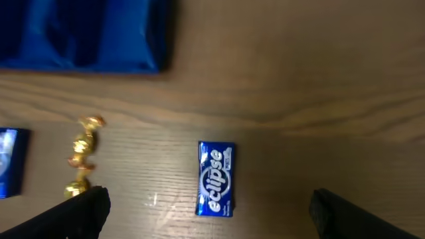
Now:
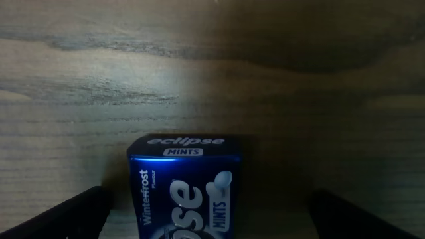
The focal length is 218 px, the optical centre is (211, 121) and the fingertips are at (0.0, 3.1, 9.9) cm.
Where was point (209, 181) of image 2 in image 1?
[224, 150]
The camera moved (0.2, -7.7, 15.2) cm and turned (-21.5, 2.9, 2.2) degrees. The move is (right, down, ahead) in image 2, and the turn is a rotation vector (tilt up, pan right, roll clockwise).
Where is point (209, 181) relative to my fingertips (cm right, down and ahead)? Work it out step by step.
Match in image 1: (224, 150)
Lens distortion: small
With the camera's turn undone = (224, 150) rotated by (21.5, -2.9, -2.2) degrees = (212, 67)
Disparity in y = 67 − 181 = -114 px
Pixels from centre = 67 − 121 = -54 px
Depth = (focal length × move down − pixels from centre × move ahead) ÷ disparity = (218 × (-7.7) − (-54) × 15.2) ÷ (-114) = (-1678.6 − (-820.8)) ÷ (-114) = -857.8 ÷ (-114) = 7.5 cm
Right of the camera = (x − centre x) × depth ÷ focal length = (209 − 211) × 7.5 ÷ 218 = -0.1 cm
Down from the camera = (y − centre y) × depth ÷ focal length = (181 − 121) × 7.5 ÷ 218 = 2.1 cm
Offset = (right, down, depth) − fingertips = (-0.1, 2.1, 7.5) − (0.0, 3.1, 9.9) = (-0.1, -1.0, -2.4) cm
Between the fingers? no
